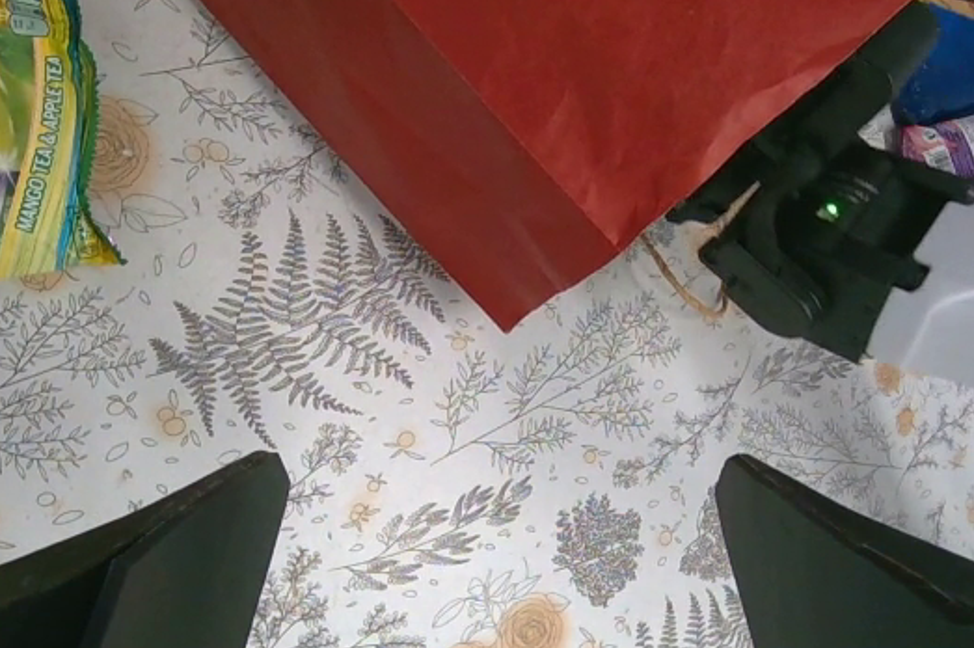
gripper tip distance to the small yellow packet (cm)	25.9
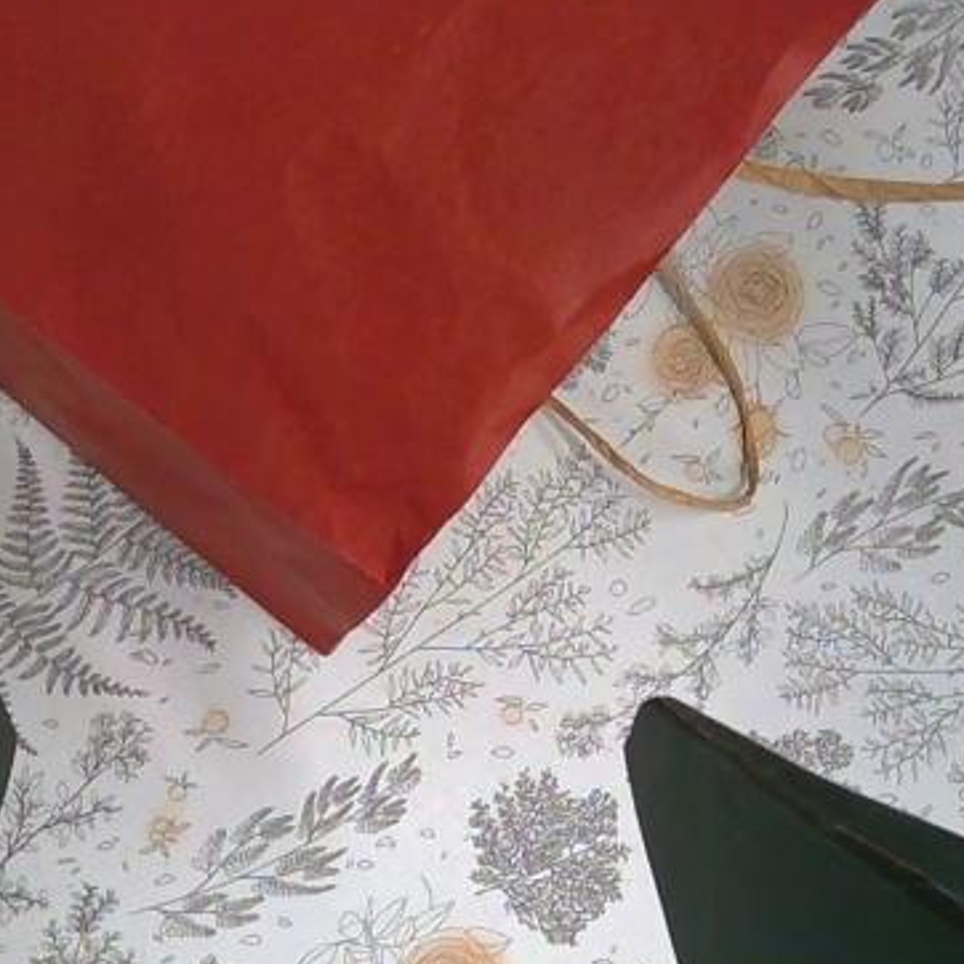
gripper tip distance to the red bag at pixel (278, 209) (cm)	12.6
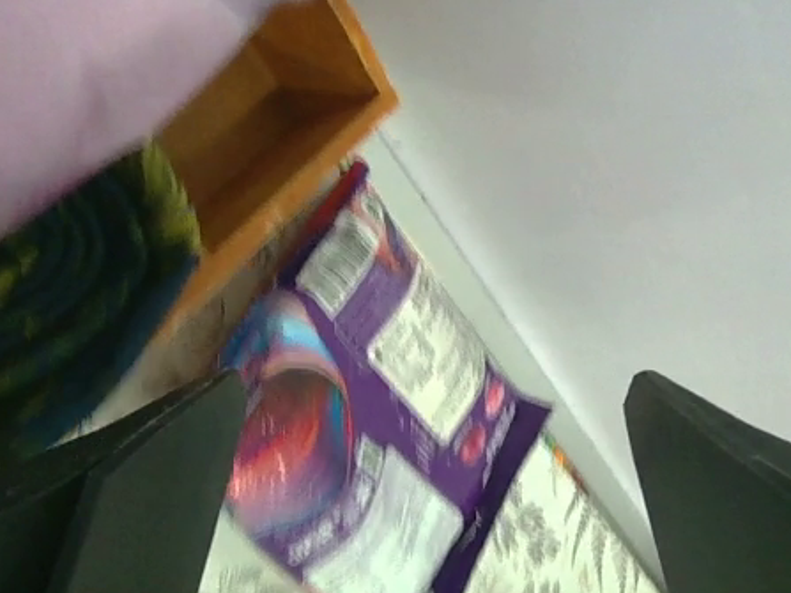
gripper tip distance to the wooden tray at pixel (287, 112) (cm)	13.8
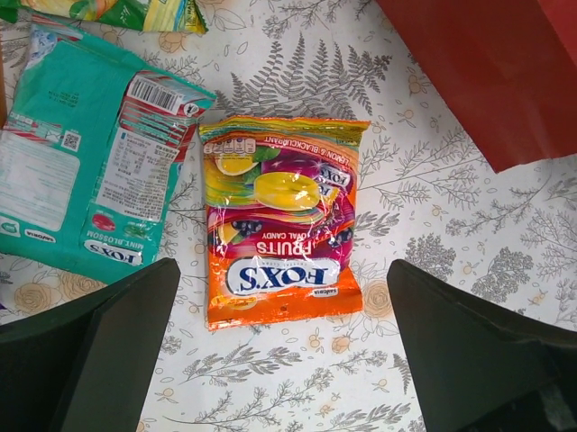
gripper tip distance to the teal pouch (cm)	18.7
